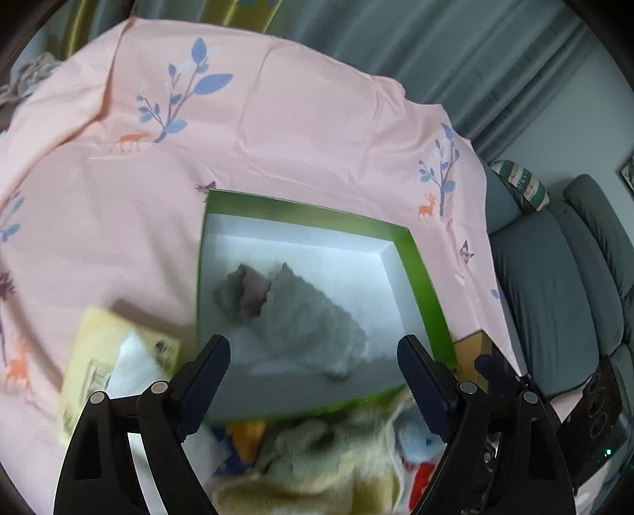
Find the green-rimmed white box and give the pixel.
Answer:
(420, 270)

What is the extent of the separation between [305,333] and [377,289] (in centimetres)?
15.4

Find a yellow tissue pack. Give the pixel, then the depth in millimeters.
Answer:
(114, 356), 119 millimeters

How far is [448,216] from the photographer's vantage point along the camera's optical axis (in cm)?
51.4

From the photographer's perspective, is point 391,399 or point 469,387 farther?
point 391,399

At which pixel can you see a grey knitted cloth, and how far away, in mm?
(301,313), 235 mm

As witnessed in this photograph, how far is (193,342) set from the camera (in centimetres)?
19.9

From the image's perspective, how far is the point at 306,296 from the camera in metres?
0.25

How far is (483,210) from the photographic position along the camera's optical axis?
0.59 m

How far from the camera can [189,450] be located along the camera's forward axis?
11.8 cm

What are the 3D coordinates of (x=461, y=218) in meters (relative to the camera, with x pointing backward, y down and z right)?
(-0.528, -0.132, 0.371)

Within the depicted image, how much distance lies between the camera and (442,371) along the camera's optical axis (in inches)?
3.10

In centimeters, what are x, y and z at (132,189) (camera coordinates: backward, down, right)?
(-23.2, -10.3, -23.0)

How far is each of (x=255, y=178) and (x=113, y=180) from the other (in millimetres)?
214

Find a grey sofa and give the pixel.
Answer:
(554,285)

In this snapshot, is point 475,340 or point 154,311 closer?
point 154,311

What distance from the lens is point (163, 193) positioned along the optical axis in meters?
0.25

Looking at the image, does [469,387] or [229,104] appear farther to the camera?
[229,104]

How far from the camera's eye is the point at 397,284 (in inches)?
13.59

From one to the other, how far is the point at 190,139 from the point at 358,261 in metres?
0.34

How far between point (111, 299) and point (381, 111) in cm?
54.0
